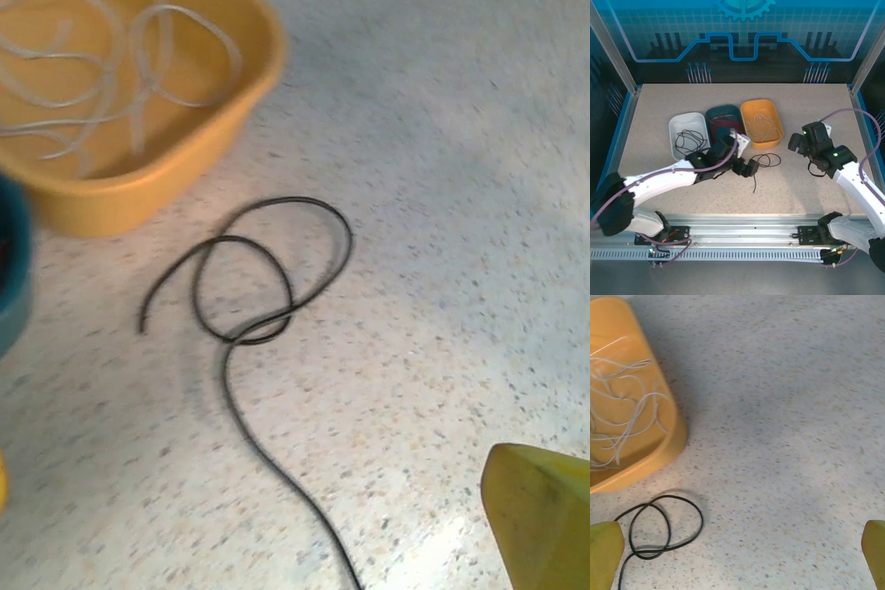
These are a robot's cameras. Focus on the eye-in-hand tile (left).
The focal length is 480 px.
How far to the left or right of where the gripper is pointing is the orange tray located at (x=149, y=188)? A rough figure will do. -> left 4 cm
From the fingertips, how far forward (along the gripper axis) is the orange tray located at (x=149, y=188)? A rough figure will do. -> 13 cm
